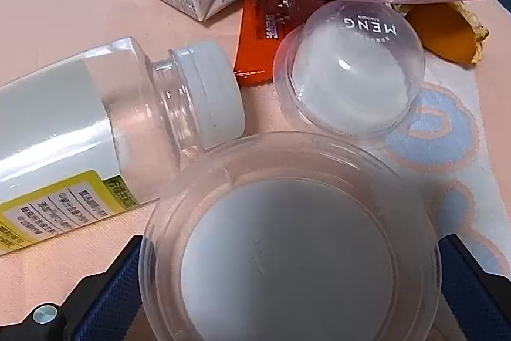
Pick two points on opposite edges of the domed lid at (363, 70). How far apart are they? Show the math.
Physical size ≈ 6.2 cm
Endpoints: (289, 69), (425, 72)
Apparent size = √((425 - 289)² + (72 - 69)²) = 136 px
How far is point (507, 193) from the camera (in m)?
0.141
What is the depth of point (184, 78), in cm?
11.5
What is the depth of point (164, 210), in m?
0.118
